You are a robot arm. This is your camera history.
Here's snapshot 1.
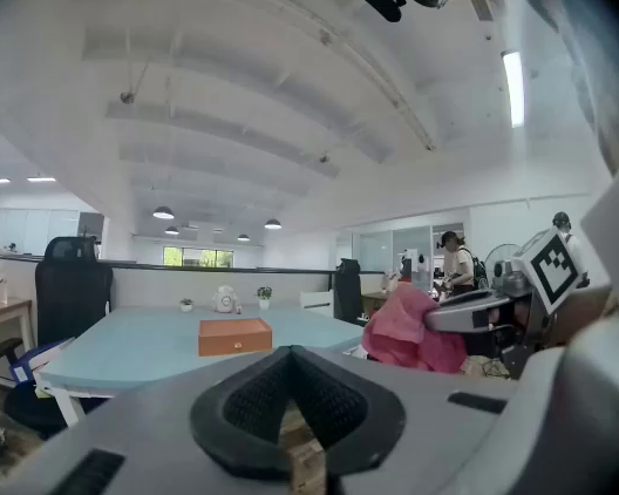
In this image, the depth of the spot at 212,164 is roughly 12.7 feet.
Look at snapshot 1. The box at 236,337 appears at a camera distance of 1.6 feet.
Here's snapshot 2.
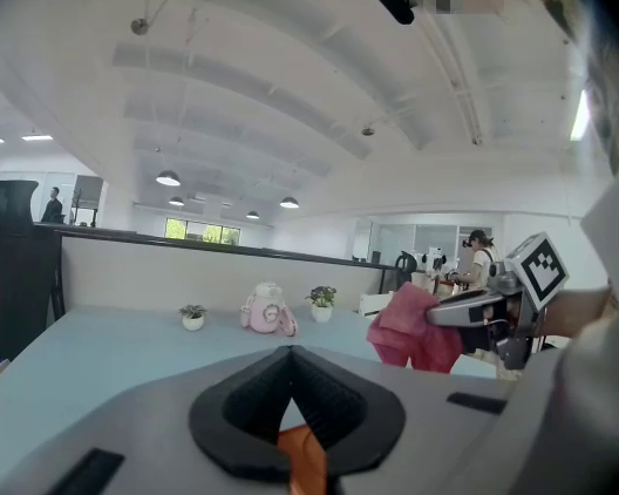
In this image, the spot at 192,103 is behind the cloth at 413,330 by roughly 7.4 feet.
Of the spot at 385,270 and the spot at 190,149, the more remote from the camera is the spot at 190,149.
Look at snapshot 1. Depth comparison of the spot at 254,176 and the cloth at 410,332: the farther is the spot at 254,176.
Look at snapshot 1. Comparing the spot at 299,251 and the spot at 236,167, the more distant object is the spot at 299,251.
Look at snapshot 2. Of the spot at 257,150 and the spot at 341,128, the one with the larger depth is the spot at 257,150.
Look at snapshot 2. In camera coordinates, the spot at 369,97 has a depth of 8.1 feet.
